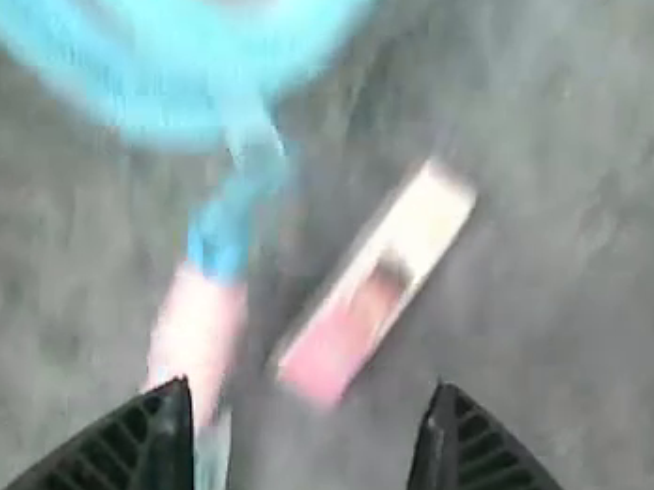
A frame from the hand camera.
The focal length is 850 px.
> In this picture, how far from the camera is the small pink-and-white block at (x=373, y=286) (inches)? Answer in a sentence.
The small pink-and-white block at (x=373, y=286) lies at roughly 8 in from the camera.
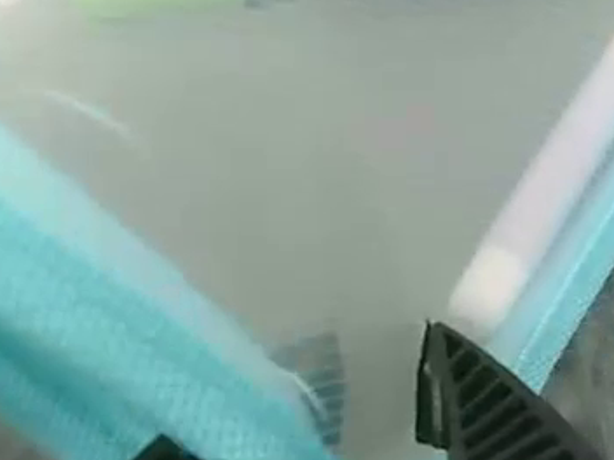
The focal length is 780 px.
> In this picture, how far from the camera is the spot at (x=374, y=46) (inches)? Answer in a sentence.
The spot at (x=374, y=46) lies at roughly 7 in from the camera.
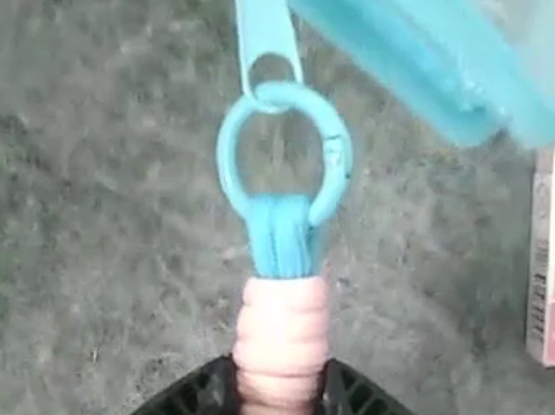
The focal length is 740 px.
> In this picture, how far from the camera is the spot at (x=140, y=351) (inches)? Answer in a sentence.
The spot at (x=140, y=351) lies at roughly 8 in from the camera.
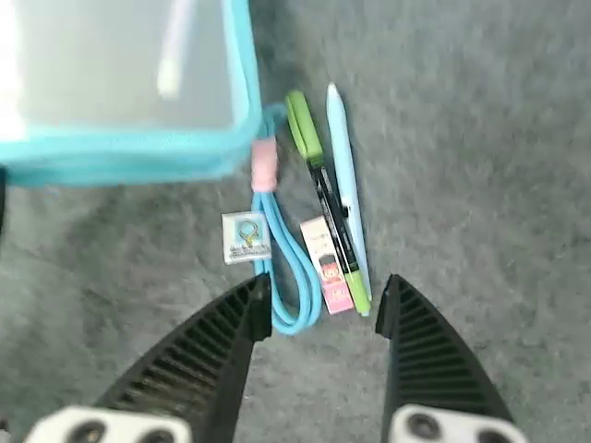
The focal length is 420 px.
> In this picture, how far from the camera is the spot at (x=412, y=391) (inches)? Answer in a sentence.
The spot at (x=412, y=391) lies at roughly 3 in from the camera.
